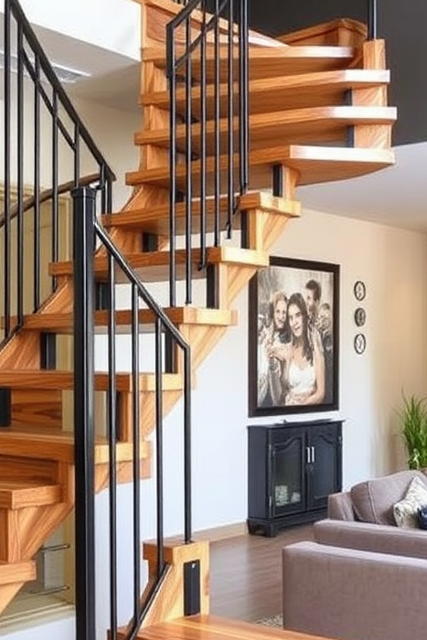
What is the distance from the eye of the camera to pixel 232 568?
632 cm

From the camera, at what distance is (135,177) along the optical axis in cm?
433

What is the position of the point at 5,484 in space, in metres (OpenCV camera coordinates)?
(-0.63, 0.49, 3.00)

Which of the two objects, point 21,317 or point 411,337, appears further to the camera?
point 411,337

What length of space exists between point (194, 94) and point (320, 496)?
4.42 m

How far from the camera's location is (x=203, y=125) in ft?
11.8

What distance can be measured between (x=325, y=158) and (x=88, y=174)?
2.26m

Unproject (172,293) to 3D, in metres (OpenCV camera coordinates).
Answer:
(-0.14, -0.09, 3.43)

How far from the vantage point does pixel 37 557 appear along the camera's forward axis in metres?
4.18

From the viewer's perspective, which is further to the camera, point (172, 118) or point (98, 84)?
point (98, 84)

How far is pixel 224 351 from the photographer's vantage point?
24.2 feet

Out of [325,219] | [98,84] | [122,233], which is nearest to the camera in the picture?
[122,233]

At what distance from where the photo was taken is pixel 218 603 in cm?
539

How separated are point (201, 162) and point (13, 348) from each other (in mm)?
998

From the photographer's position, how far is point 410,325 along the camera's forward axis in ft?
32.1

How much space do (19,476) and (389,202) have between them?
5.33 m

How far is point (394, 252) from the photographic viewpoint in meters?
9.52

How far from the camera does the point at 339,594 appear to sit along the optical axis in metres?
4.20

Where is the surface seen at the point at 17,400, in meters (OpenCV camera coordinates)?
(-0.75, 0.31, 3.81)

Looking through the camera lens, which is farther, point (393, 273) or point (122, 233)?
point (393, 273)

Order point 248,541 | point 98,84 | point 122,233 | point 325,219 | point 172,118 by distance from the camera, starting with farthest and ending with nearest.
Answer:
1. point 325,219
2. point 248,541
3. point 98,84
4. point 122,233
5. point 172,118

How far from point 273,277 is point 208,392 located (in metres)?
1.24

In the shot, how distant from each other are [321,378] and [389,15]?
3.55 m
